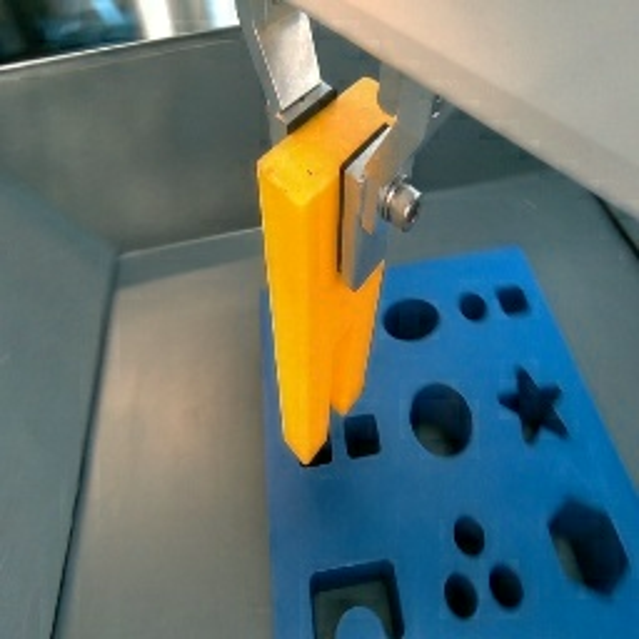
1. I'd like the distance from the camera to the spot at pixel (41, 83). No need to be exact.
34 cm.
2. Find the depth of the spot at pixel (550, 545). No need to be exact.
23 cm.
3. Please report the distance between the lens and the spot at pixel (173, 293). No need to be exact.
40 cm.
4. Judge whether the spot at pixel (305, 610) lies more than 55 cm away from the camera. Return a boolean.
False
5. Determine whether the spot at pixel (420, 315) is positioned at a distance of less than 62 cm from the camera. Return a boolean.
True
